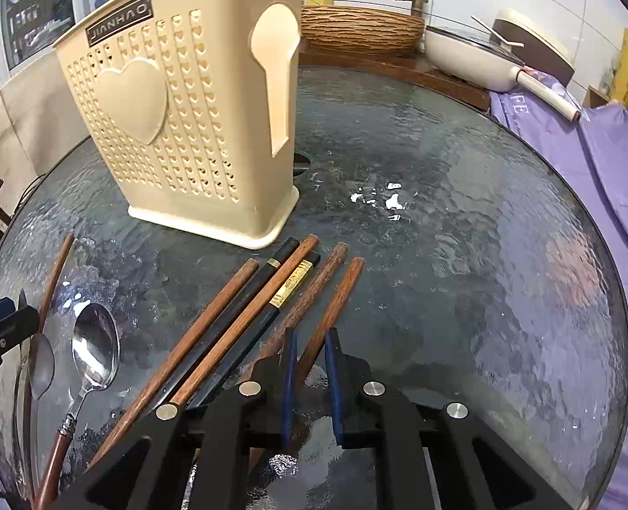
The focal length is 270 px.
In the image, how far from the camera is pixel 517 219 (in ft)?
0.642

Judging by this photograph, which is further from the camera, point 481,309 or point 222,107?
point 481,309

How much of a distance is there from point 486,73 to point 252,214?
66.6 centimetres

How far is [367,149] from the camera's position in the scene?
24.3 cm

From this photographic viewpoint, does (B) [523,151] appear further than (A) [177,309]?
Yes

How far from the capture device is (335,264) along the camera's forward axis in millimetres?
157

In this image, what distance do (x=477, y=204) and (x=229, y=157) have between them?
20.0cm

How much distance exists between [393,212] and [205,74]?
0.151 meters

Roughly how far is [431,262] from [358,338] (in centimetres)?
7.2

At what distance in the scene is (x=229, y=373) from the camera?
0.386ft

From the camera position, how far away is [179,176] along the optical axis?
0.441ft

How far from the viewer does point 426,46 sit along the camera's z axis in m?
0.513

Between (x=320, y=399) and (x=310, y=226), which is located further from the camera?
(x=310, y=226)

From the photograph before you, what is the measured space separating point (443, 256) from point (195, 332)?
15.5 cm

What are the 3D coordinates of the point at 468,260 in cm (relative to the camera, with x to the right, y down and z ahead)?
(10.5, 0.3, 16.4)

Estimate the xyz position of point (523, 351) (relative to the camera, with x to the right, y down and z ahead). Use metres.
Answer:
(0.130, 0.057, 0.124)

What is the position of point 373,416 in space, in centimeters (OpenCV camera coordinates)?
(1.7, 4.5, 6.6)

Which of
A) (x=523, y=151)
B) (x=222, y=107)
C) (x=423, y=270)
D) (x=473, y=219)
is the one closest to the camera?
(x=222, y=107)

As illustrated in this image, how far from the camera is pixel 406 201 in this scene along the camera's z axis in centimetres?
19.8

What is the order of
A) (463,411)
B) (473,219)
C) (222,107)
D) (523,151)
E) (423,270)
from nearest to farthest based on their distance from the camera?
1. (463,411)
2. (222,107)
3. (423,270)
4. (473,219)
5. (523,151)

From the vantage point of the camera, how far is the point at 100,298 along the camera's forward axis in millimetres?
139

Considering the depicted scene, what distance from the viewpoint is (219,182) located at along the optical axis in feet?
0.440

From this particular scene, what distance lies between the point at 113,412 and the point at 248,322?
9.5cm
